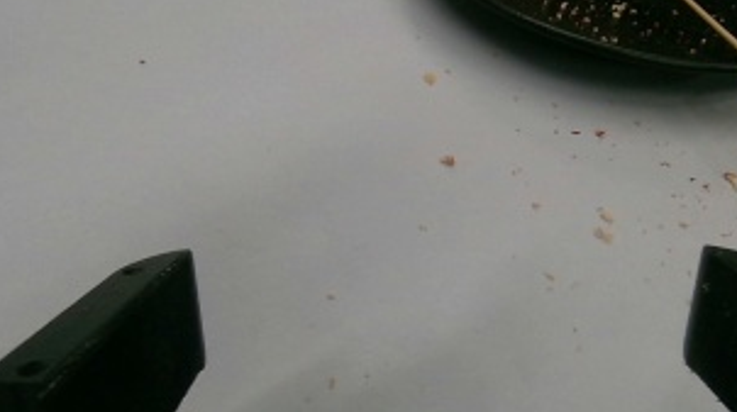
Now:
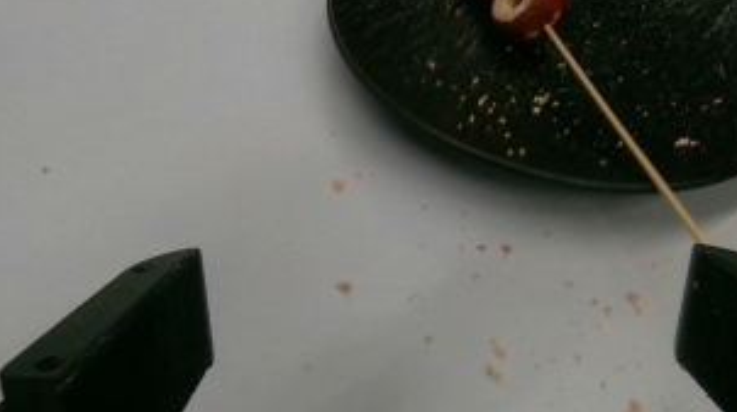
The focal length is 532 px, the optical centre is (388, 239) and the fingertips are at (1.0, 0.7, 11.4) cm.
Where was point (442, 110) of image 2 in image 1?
[529, 7]
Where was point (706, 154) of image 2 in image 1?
out of view
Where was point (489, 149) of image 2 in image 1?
[583, 35]
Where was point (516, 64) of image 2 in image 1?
out of view
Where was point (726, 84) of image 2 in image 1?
out of view
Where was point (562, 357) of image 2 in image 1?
[668, 224]
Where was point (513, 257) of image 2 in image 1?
[607, 140]
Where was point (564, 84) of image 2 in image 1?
out of view
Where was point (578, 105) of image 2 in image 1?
[655, 13]
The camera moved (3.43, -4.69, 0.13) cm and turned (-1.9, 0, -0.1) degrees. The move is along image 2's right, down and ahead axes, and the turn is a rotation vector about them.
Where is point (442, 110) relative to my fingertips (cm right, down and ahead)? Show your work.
In image 1: (529, 7)
Lens distortion: small
With the camera's turn undone = (529, 7) rotated by (1.9, 0, 0.1) degrees = (532, -14)
Shift in y = -14 − 110 = -124 px
Pixels from centre = -14 − 239 = -253 px
Depth = (focal length × move down − pixels from centre × move ahead) ÷ shift = (532 × (-4.69) − (-253) × 0.13) ÷ (-124) = (-2495.08 − (-32.89)) ÷ (-124) = -2462.19 ÷ (-124) = 19.9 cm
Right of the camera = (x − centre x) × depth ÷ focal length = (442 − 388) × 19.9 ÷ 532 = 2.0 cm
Down from the camera = (y − centre y) × depth ÷ focal length = (110 − 239) × 19.9 ÷ 532 = -4.8 cm
Offset = (right, down, depth) − fingertips = (2.0, -4.8, 19.9) − (1.0, 0.7, 11.4) = (1.0, -5.5, 8.5) cm
Between the fingers? no
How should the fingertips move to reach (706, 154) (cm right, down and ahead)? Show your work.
In image 1: out of view, so can't triangulate
Estimated depth ≈ 19.0 cm
Right of the camera ≈ 11.5 cm
Down from the camera ≈ -3.1 cm
Offset = (right, down, depth) − fingertips = (11.5, -3.1, 19.0) − (1.0, 0.7, 11.4) = (10.5, -3.8, 7.6) cm
Between the fingers? no
